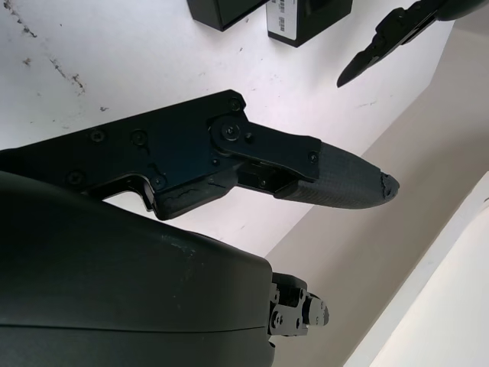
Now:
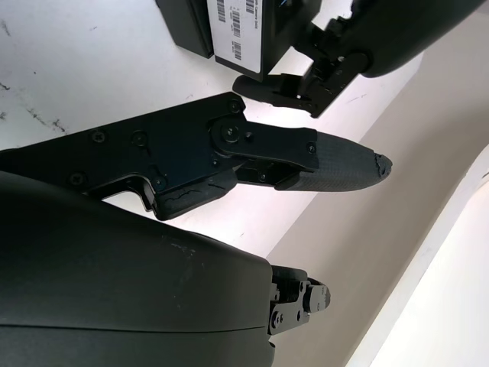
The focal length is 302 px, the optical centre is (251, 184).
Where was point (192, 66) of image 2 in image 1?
[207, 43]
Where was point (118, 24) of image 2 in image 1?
out of view
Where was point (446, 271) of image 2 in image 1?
[447, 285]
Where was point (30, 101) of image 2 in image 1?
[53, 52]
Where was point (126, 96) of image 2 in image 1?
[142, 63]
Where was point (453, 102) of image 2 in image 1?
[463, 118]
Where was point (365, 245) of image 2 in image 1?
[366, 253]
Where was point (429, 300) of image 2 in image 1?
[428, 313]
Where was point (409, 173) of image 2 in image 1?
[415, 186]
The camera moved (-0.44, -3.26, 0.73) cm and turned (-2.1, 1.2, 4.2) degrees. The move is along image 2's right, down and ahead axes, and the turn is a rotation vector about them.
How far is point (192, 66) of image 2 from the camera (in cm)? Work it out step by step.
Same point in image 1: (207, 43)
Lens distortion: small
Without the rotation = (207, 43) rotated by (2.1, -1.2, -4.2) degrees = (189, 33)
Shift in y = 33 - 66 = -33 px
Pixels from centre = 33 - 184 = -151 px
Depth = (focal length * move down - pixels from centre * move ahead) / shift = (302 * (-3.26) - (-151) * 0.73) / (-33) = (-984.52 - (-110.23)) / (-33) = -874.29 / (-33) = 26.5 cm
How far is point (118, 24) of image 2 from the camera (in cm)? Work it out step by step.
Same point in image 1: out of view, so can't triangulate
Depth by eye ≈ 19.4 cm
